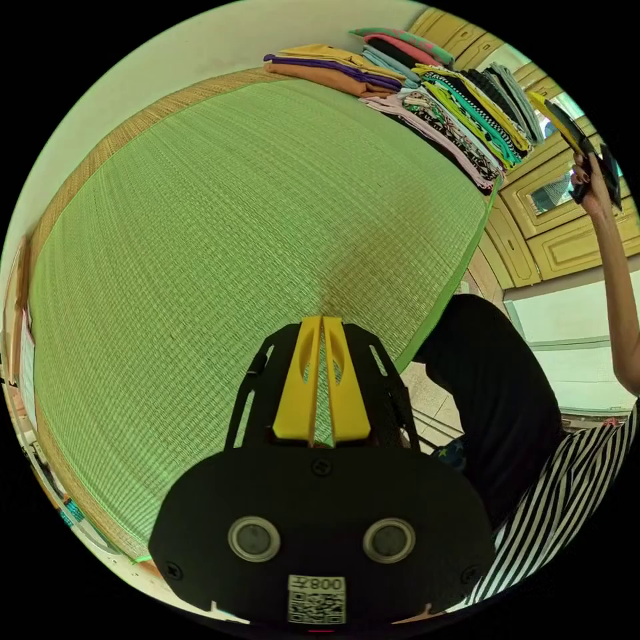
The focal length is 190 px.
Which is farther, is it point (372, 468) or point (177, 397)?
point (177, 397)

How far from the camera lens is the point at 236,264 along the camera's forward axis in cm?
17.0

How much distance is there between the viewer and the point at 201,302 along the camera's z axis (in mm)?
162

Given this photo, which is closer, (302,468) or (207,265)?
(302,468)

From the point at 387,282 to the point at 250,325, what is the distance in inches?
5.81

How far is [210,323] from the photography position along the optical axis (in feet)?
0.53

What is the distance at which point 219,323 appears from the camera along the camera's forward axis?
164 millimetres

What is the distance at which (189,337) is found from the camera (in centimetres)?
15.8

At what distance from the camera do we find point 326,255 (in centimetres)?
18.4

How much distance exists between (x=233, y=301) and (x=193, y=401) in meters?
0.11

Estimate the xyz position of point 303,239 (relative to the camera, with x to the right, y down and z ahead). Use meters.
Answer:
(-0.018, -0.089, 0.181)

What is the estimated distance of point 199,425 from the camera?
151 mm

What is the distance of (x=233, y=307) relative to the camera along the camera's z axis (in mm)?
167

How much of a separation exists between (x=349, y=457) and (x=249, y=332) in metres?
0.14

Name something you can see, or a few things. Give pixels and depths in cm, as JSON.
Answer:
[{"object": "green woven mat", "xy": [220, 254], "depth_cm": 16.7}]

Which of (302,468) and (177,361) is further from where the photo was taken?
(177,361)

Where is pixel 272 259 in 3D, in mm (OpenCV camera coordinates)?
(-48, -66, 176)

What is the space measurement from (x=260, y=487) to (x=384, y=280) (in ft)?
0.65
